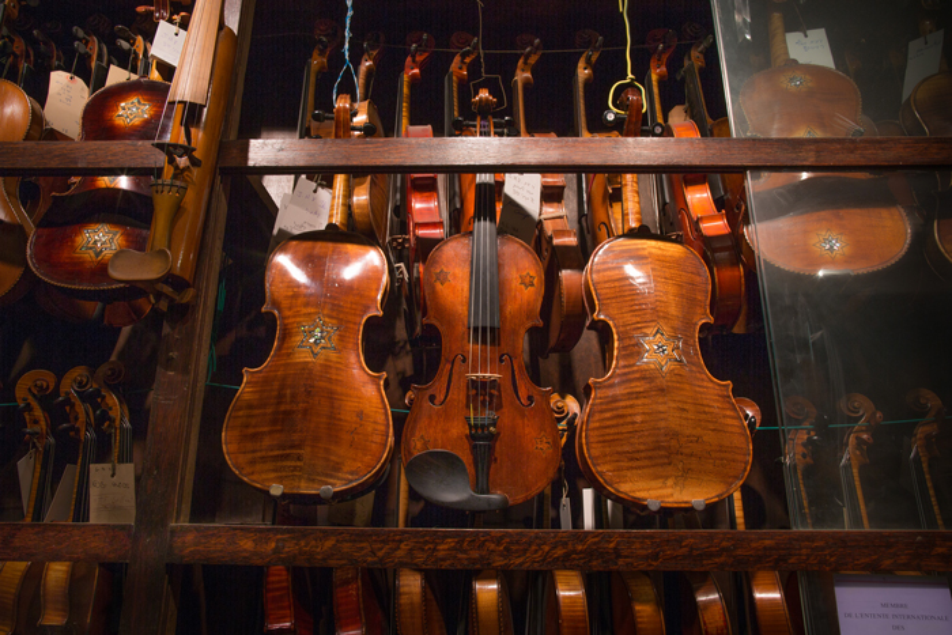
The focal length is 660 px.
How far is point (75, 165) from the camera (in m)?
0.832
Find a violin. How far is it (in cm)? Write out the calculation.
Position in the image: (483, 370)
Endpoints: (479, 509), (483, 89)
Size in the image = √((483 − 479)² + (509 − 89)²) = 420 px
Real size ≈ 57.6 cm
Distance = focal length × real size / size in the image = 660 × 57.6 / 420 = 90.5 cm
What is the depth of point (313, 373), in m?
0.867
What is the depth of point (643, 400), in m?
0.848
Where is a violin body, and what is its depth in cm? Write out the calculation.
Position in the image: (314, 374)
Endpoints: (301, 494), (333, 230)
Size in the image = √((333 − 301)² + (494 − 230)²) = 266 px
Real size ≈ 34.9 cm
Distance = focal length × real size / size in the image = 660 × 34.9 / 266 = 86.6 cm
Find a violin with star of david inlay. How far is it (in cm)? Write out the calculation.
Position in the image: (657, 380)
Endpoints: (629, 98), (673, 506)
Size in the image = √((673 − 629)² + (506 − 98)²) = 410 px
Real size ≈ 53.7 cm
Distance = focal length × real size / size in the image = 660 × 53.7 / 410 = 86.4 cm
